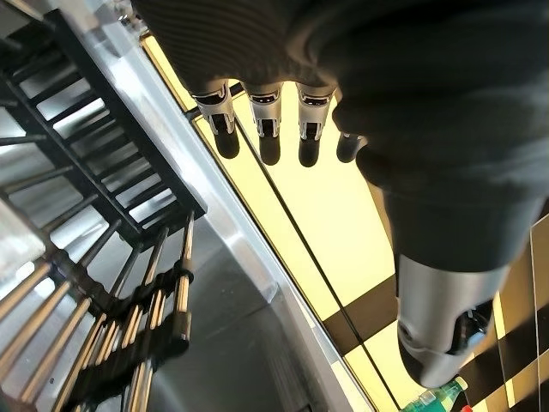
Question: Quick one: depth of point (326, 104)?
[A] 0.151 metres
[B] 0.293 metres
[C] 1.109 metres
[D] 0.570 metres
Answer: [A]

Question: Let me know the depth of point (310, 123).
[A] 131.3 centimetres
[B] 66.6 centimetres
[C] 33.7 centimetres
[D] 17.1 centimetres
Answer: [D]

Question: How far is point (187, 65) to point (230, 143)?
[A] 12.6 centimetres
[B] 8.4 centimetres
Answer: [B]

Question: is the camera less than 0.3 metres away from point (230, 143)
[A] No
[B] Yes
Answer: [B]

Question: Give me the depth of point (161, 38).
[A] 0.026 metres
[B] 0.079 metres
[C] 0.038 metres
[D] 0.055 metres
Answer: [B]

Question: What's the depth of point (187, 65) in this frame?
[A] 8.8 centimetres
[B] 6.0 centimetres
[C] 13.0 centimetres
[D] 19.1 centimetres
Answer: [A]

